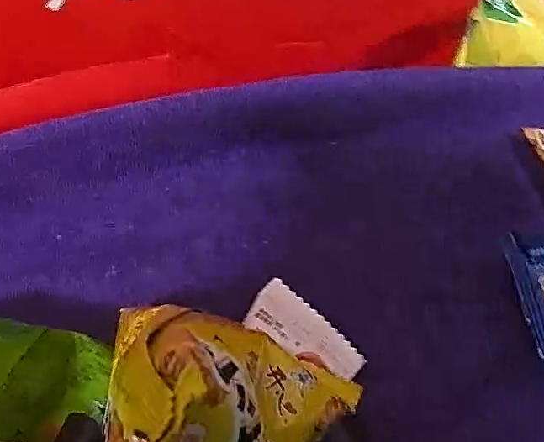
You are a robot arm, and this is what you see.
spatial distance the purple towel at (224, 199) to point (353, 343) - 0.069 meters
the pink-and-white packet at (299, 321) camera distance - 0.150 meters
camera range to the purple towel at (224, 199) - 0.188 meters
camera depth of point (351, 168) - 0.203 meters
point (351, 168) distance from the pink-and-white packet at (299, 321) - 0.077 meters
